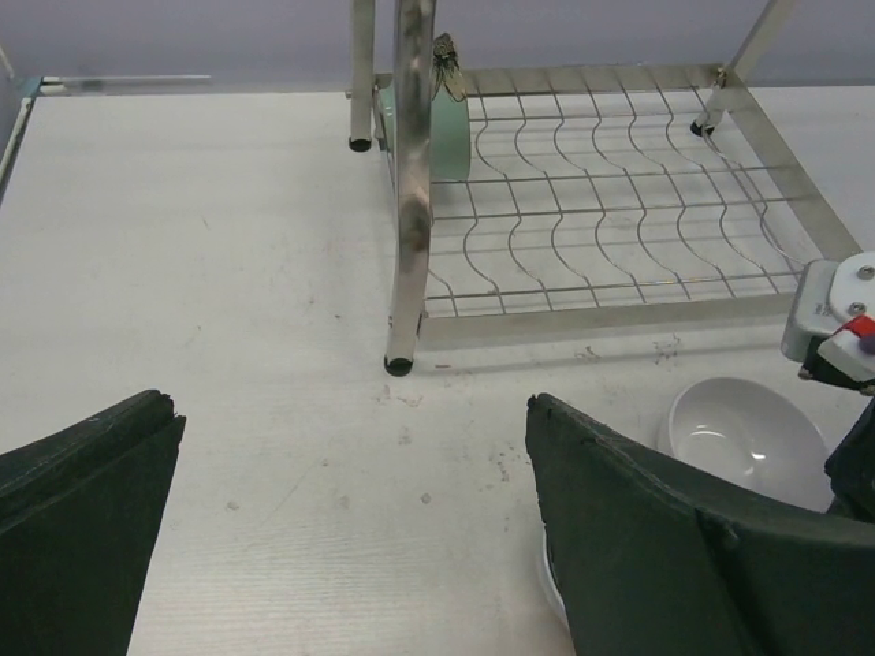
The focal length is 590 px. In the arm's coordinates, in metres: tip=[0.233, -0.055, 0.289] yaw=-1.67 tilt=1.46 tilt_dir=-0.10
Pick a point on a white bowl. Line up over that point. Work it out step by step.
White bowl: pixel (736, 431)
Where the gripper would land: (339, 594)
Error right in the picture ~ 0.304 m
Error up in the picture ~ 0.122 m
Picture right, in the arm's axes = (cos(yaw), sin(yaw)) = (cos(-1.67), sin(-1.67)) = (-0.099, -0.995)
Picture up, in the arm's axes = (-sin(yaw), cos(yaw)) = (0.995, -0.099)
Move = error right * picture right + error up * picture up = 0.304 * (-0.099, -0.995) + 0.122 * (0.995, -0.099) = (0.091, -0.315) m
New position = tip + move = (0.233, -0.055) + (0.091, -0.315) = (0.324, -0.370) m
Length of the move = sqrt(0.091**2 + (-0.315)**2) = 0.328 m
Lined up before moving (within 0.02 m)? 0.328 >= 0.02, so no
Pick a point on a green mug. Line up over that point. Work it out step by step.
Green mug: pixel (450, 156)
Where the gripper would land: (339, 594)
Error right in the picture ~ 0.076 m
Error up in the picture ~ 0.313 m
Picture right, in the arm's axes = (cos(yaw), sin(yaw)) = (cos(-1.67), sin(-1.67)) = (-0.099, -0.995)
Picture up, in the arm's axes = (-sin(yaw), cos(yaw)) = (0.995, -0.099)
Move = error right * picture right + error up * picture up = 0.076 * (-0.099, -0.995) + 0.313 * (0.995, -0.099) = (0.304, -0.107) m
New position = tip + move = (0.233, -0.055) + (0.304, -0.107) = (0.537, -0.162) m
Length of the move = sqrt(0.304**2 + (-0.107)**2) = 0.322 m
Lined up before moving (within 0.02 m)? 0.322 >= 0.02, so no
